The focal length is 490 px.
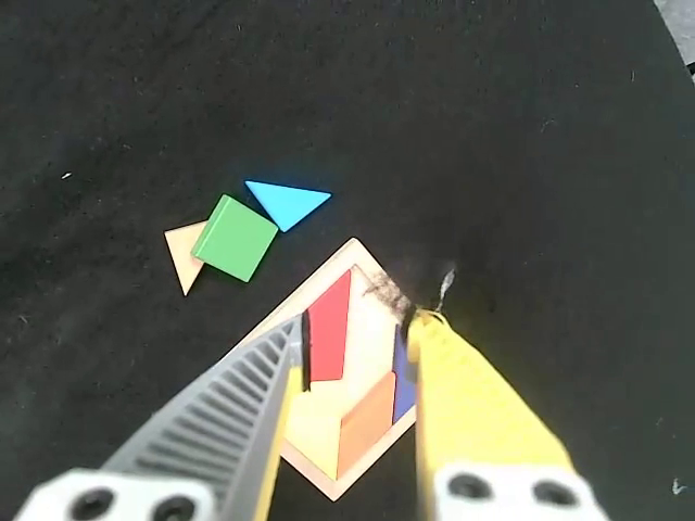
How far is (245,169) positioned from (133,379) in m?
0.127

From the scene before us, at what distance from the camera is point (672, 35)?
13.59 inches

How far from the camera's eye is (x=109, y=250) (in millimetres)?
249

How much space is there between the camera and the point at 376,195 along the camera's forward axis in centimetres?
29.3

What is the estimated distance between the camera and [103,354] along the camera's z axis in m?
0.259

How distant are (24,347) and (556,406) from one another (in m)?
0.334

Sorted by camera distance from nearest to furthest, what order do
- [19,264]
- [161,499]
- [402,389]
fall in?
[161,499], [19,264], [402,389]

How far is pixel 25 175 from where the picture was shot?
23.3 cm

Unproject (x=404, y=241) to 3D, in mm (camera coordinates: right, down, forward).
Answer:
(42, -8, 302)

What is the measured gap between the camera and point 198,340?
0.270 metres

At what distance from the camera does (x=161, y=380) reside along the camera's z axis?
269mm

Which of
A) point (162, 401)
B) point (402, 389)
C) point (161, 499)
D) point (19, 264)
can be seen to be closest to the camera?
point (161, 499)

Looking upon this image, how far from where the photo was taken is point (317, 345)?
0.956ft

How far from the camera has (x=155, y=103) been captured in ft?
0.806

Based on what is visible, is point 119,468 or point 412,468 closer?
point 119,468

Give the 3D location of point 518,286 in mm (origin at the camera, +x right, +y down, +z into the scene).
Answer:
(121, 21, 328)

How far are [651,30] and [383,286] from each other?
9.69 inches

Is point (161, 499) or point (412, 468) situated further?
point (412, 468)

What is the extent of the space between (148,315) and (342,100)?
0.158 metres

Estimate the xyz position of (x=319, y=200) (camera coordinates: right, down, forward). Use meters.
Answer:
(-0.009, -0.030, 0.279)

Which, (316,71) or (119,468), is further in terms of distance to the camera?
(316,71)

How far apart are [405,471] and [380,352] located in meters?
0.087
